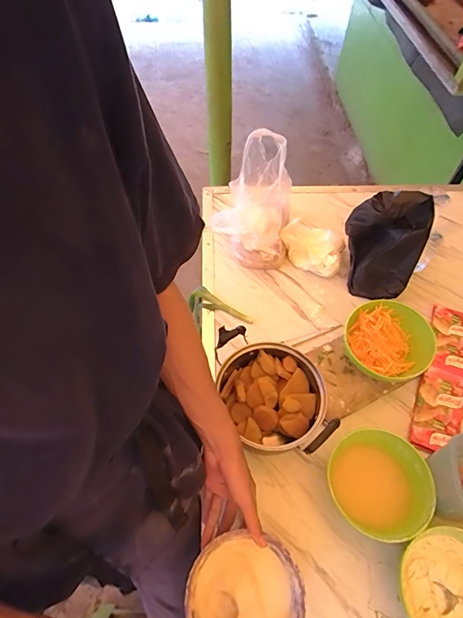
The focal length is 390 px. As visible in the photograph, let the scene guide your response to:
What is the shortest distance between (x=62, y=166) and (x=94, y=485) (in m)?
0.33

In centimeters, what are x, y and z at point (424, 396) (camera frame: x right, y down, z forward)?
(35.4, 16.0, 71.7)

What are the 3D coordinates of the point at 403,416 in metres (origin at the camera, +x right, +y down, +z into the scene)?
(0.307, 0.193, 0.697)

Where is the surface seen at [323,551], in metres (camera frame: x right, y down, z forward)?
(0.139, 0.364, 0.585)

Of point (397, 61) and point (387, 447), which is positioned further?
point (397, 61)

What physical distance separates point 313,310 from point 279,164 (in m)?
0.31

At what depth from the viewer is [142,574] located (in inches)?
24.00

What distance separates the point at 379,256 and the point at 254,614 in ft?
2.06

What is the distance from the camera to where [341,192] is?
102.1 cm

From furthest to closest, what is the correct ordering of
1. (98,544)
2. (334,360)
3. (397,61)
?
(397,61) > (334,360) > (98,544)

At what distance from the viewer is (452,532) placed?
55.6 cm

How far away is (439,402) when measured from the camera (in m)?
0.71

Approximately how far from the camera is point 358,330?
70.7cm

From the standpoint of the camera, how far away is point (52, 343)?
253mm

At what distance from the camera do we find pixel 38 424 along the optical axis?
0.28 m

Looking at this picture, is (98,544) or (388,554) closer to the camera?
(98,544)

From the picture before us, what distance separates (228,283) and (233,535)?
481 millimetres

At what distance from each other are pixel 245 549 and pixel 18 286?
0.51 meters

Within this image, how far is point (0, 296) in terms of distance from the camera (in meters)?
0.21

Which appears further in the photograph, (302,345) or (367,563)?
(302,345)

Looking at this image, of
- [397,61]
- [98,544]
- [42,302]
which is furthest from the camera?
[397,61]

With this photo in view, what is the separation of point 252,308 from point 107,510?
0.47m

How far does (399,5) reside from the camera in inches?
50.03
